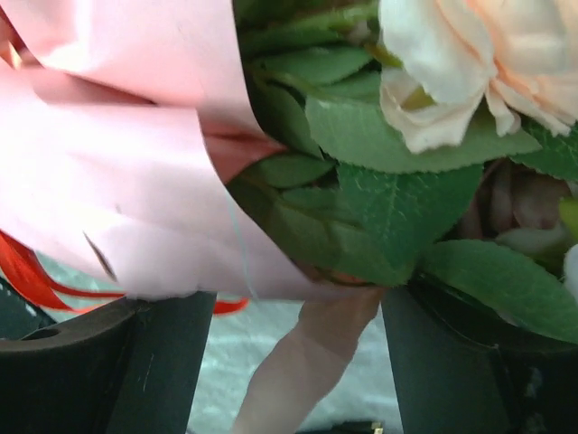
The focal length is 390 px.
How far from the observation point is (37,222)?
0.097m

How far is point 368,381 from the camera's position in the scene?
229 mm

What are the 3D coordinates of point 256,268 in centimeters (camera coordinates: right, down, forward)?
(-0.7, 1.2, 9.1)

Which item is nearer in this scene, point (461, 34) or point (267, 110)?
point (461, 34)

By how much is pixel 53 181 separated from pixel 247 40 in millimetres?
54

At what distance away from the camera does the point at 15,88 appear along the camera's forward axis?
91mm

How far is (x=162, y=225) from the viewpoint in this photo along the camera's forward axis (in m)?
0.088

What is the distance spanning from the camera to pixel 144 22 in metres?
0.079

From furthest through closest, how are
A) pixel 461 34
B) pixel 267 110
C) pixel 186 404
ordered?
1. pixel 186 404
2. pixel 267 110
3. pixel 461 34

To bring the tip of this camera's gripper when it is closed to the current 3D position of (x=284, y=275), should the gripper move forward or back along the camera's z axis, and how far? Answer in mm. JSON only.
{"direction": "back", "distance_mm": 58}

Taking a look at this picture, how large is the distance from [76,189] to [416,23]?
0.258 ft

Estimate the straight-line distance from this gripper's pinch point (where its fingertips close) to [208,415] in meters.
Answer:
0.187

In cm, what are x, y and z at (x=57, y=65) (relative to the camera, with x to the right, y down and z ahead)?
(-5.2, -3.4, 9.0)

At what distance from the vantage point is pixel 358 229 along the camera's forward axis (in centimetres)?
8.8

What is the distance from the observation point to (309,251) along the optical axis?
92 millimetres

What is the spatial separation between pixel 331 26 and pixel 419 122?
0.092 ft

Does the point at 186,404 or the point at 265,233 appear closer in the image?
the point at 265,233

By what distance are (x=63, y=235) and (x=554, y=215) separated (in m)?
0.122

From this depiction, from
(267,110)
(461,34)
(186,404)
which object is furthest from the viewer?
(186,404)

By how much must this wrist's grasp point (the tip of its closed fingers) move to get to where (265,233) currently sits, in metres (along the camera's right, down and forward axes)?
(-0.008, -0.014, -0.064)

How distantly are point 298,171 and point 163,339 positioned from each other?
53mm

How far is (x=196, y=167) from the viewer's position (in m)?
0.079

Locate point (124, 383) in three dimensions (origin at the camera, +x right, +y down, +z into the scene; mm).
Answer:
(-33, 33, 79)

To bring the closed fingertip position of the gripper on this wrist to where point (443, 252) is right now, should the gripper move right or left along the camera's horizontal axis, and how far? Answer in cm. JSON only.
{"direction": "right", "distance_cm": 3.7}

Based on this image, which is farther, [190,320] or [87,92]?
[190,320]

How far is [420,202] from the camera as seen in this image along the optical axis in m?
0.083

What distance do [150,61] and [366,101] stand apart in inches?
1.79
